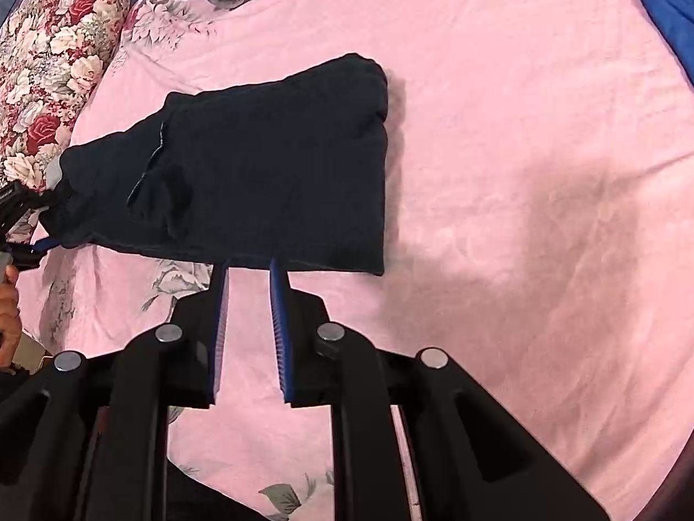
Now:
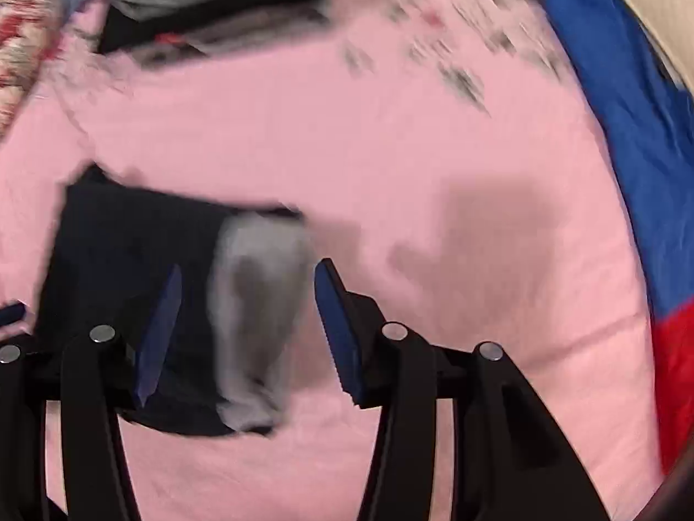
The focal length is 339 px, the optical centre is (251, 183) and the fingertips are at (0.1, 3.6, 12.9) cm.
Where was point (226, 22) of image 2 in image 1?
out of view
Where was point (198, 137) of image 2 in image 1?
[280, 45]
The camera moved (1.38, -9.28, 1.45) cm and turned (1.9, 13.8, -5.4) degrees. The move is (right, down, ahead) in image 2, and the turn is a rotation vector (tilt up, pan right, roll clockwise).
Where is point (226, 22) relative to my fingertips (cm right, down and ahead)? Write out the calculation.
In image 1: out of view, so can't triangulate
Estimated depth ≈ 31.1 cm
Right of the camera ≈ -2.5 cm
Down from the camera ≈ -16.1 cm
Offset = (right, down, depth) − fingertips = (-2.5, -16.1, 31.1) − (0.1, 3.6, 12.9) = (-2.6, -19.7, 18.2) cm
Between the fingers? no
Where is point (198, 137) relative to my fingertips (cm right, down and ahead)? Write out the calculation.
In image 1: (280, 45)
Lens distortion: too large to triangulate
Estimated depth ≈ 33.6 cm
Right of the camera = (x − centre x) × depth ÷ focal length = (198 − 251) × 33.6 ÷ 339 = -5.3 cm
Down from the camera = (y − centre y) × depth ÷ focal length = (137 − 183) × 33.6 ÷ 339 = -4.6 cm
Offset = (right, down, depth) − fingertips = (-5.3, -4.6, 33.6) − (0.1, 3.6, 12.9) = (-5.4, -8.2, 20.7) cm
Between the fingers? no
